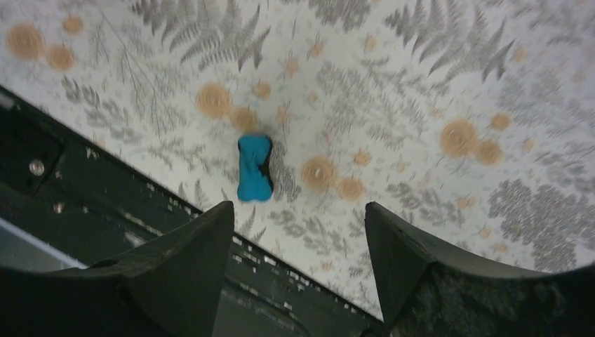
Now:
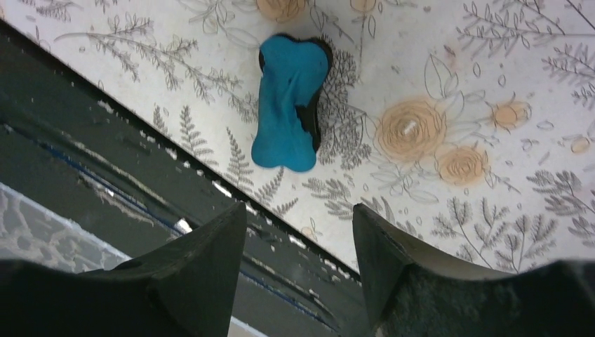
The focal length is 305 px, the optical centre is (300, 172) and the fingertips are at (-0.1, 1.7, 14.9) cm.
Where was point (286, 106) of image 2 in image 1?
[253, 166]
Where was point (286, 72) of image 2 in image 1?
[251, 150]
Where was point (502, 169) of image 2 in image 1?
[370, 187]
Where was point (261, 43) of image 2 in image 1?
[237, 140]
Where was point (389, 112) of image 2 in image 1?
[305, 166]
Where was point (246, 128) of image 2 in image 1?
[232, 186]
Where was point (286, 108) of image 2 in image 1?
[253, 167]
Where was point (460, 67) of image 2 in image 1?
[331, 140]
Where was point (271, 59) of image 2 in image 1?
[243, 145]
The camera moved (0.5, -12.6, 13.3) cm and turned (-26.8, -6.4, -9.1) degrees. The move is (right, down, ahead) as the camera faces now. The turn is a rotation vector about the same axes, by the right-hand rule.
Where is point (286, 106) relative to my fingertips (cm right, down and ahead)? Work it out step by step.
Same point in image 1: (253, 166)
Lens distortion: small
Corrected for the turn = (253, 166) rotated by (26.8, 6.4, 9.1) degrees = (298, 6)
Shift in y = 6 − 106 = -100 px
Pixels from centre = 6 − 172 = -166 px
Depth = (focal length × move down − pixels from centre × move ahead) / shift = (305 × (-12.6) − (-166) × 13.3) / (-100) = (-3843 − (-2207.8)) / (-100) = -1635.2 / (-100) = 16.4 cm
Right of the camera = (x − centre x) × depth / focal length = (286 − 300) × 16.4 / 305 = -0.8 cm
Down from the camera = (y − centre y) × depth / focal length = (106 − 172) × 16.4 / 305 = -3.5 cm
Offset = (right, down, depth) − fingertips = (-0.8, -3.5, 16.4) − (-0.1, 1.7, 14.9) = (-0.7, -5.2, 1.5) cm
Between the fingers? no
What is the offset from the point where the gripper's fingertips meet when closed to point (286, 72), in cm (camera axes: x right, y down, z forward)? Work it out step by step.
Same point in image 1: (251, 150)
Lens distortion: small
Corrected for the turn = (251, 150) rotated by (26.8, 6.4, 9.1) degrees = (298, -15)
Shift in y = -15 − 72 = -87 px
Pixels from centre = -15 − 172 = -187 px
Depth = (focal length × move down − pixels from centre × move ahead) / shift = (305 × (-12.6) − (-187) × 13.3) / (-87) = (-3843 − (-2487.1)) / (-87) = -1355.9 / (-87) = 15.6 cm
Right of the camera = (x − centre x) × depth / focal length = (286 − 300) × 15.6 / 305 = -0.7 cm
Down from the camera = (y − centre y) × depth / focal length = (72 − 172) × 15.6 / 305 = -5.1 cm
Offset = (right, down, depth) − fingertips = (-0.7, -5.1, 15.6) − (-0.1, 1.7, 14.9) = (-0.6, -6.8, 0.7) cm
Between the fingers? no
